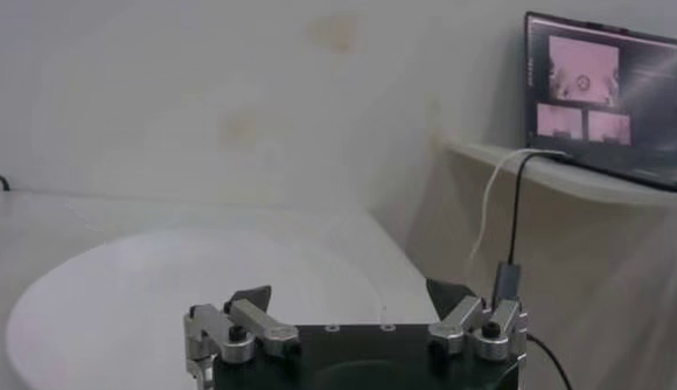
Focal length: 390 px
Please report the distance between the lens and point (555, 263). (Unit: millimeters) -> Approx. 874 millimeters.
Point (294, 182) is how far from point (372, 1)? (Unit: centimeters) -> Approx. 35.1 centimeters.
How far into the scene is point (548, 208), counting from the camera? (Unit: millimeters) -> Approx. 833 millimeters.
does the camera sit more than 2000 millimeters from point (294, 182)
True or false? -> False.
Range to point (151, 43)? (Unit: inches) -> Approx. 24.4 inches.
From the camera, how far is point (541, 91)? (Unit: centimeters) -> Approx. 71.1 centimeters.
